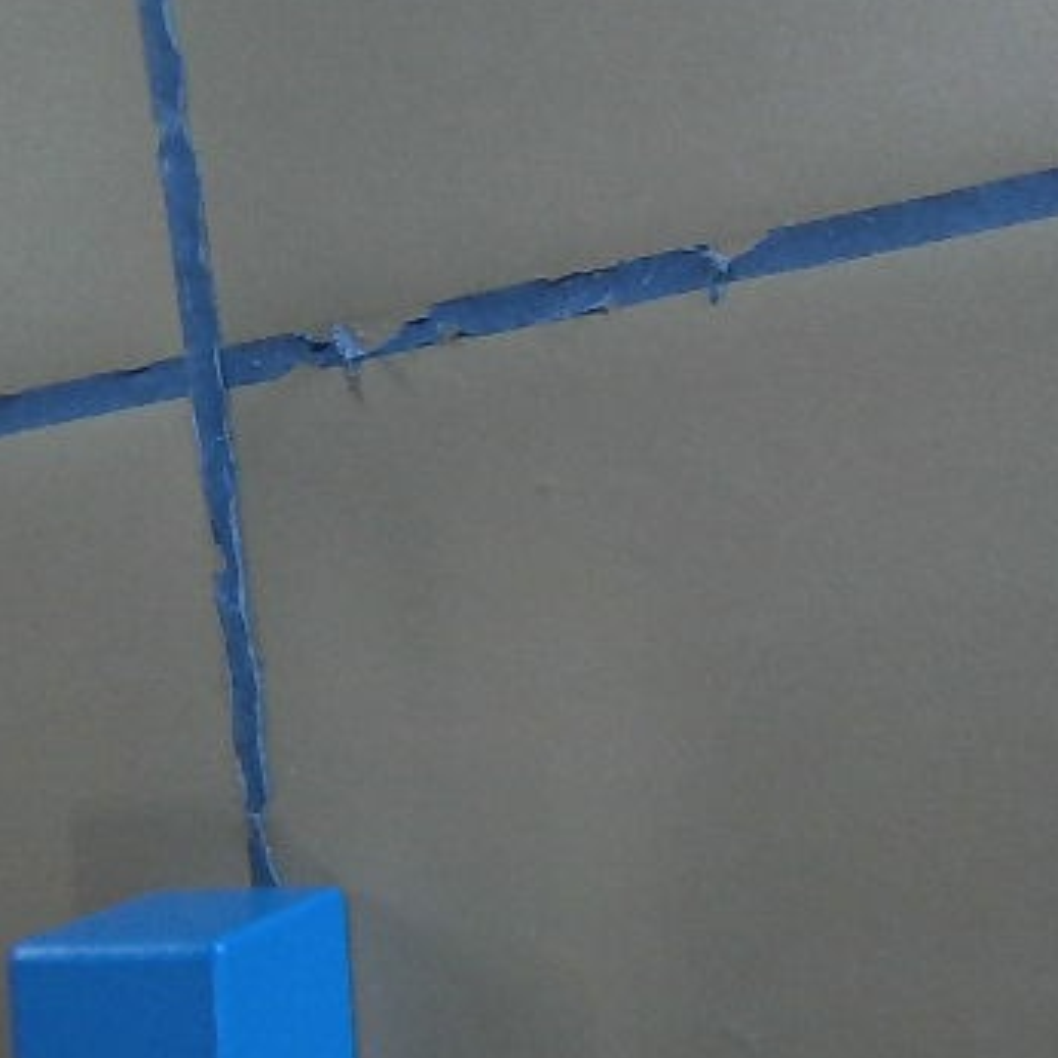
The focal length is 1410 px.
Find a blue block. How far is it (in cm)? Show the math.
Position in the image: (184, 1047)
Opposite edges: (13, 1039), (353, 1039)
Apparent span = 353 − 13 = 340 px
Actual span ≈ 6.9 cm
Depth = focal length × actual span / apparent span = 1410 × 6.9 / 340 = 28.6 cm
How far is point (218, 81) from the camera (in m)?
0.339
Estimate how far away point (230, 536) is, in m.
0.334
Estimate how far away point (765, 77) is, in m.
0.309
